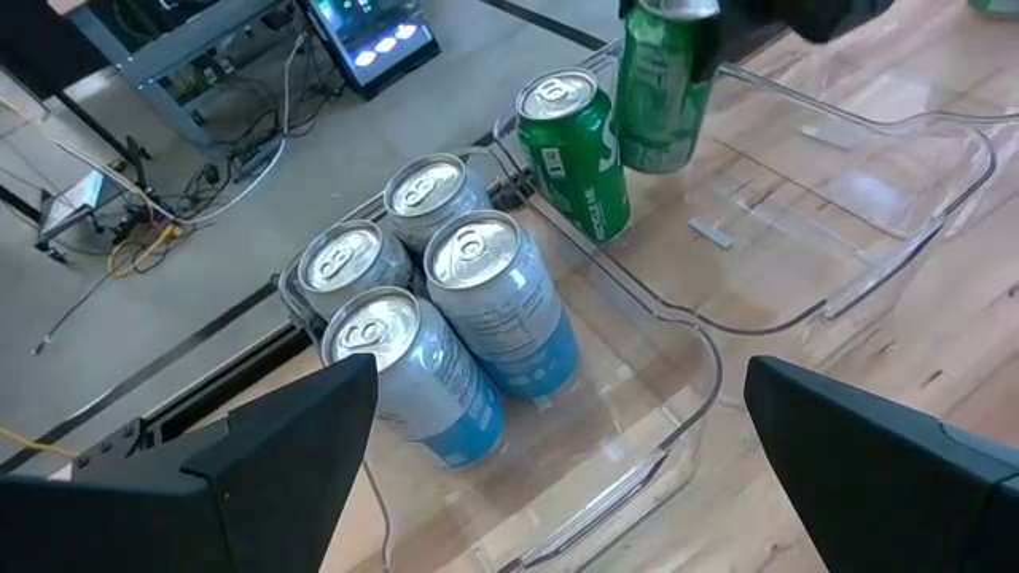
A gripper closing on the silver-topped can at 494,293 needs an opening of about 6.0 cm.
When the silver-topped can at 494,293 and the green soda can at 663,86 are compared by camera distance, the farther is the green soda can.
